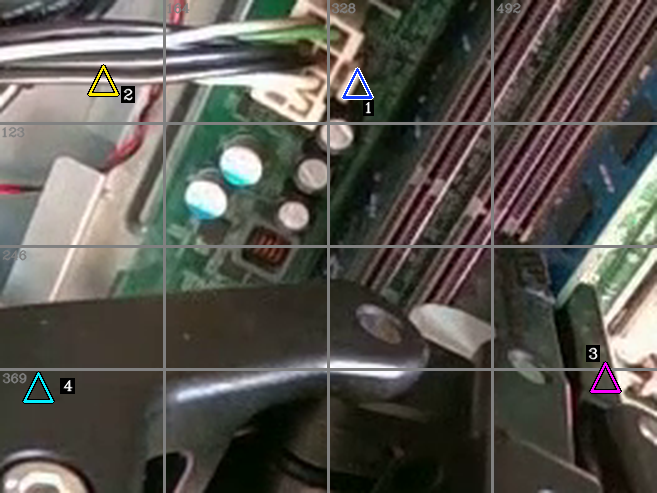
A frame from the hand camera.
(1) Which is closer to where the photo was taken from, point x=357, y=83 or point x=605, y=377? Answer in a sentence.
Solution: Of the two, point x=357, y=83 and point x=605, y=377, the one nearest the camera is point x=605, y=377.
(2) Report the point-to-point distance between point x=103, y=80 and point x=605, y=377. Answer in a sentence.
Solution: The distance separating point x=103, y=80 and point x=605, y=377 is roughly 8.1 cm.
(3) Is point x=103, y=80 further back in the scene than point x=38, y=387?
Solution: Yes.
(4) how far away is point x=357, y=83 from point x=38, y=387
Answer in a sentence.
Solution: distance from point x=38, y=387 to point x=357, y=83 is roughly 10.6 cm
